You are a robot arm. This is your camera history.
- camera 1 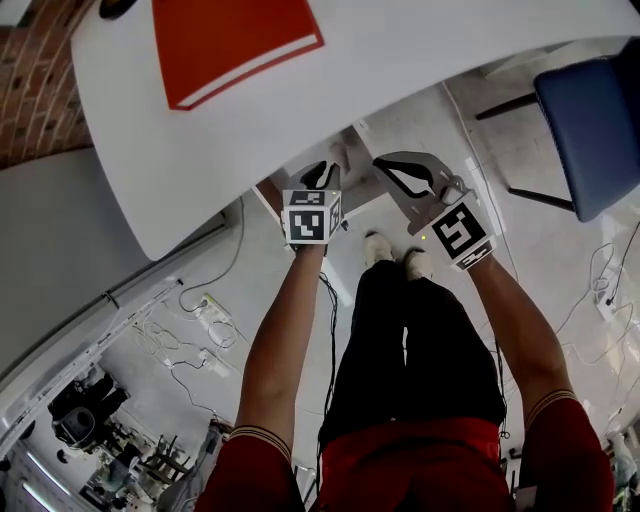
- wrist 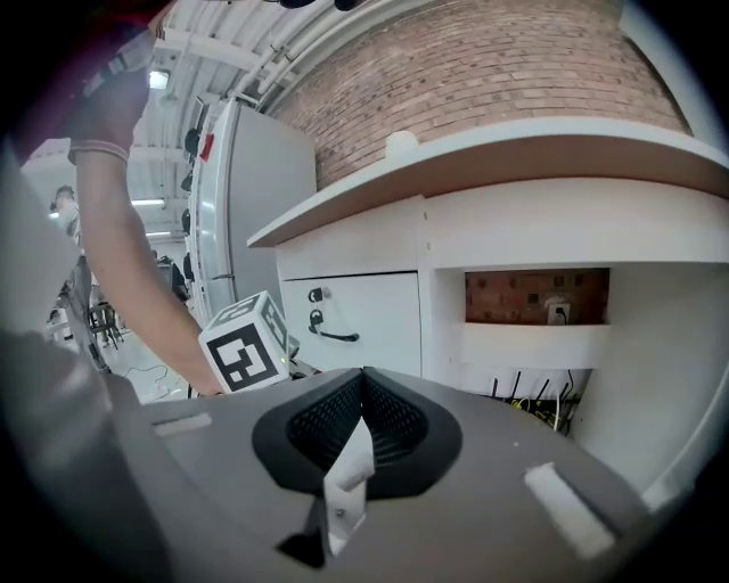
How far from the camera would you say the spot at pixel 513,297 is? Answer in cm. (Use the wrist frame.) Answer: ~53.0 cm
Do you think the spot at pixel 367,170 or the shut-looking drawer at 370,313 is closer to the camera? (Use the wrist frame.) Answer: The spot at pixel 367,170
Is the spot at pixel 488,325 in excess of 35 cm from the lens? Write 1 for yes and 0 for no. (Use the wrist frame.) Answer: 1
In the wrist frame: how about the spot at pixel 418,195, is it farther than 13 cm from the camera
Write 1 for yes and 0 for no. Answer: 1
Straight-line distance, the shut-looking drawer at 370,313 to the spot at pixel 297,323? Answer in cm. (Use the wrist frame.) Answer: ~20.4 cm
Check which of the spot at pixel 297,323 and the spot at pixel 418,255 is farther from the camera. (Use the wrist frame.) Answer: The spot at pixel 297,323
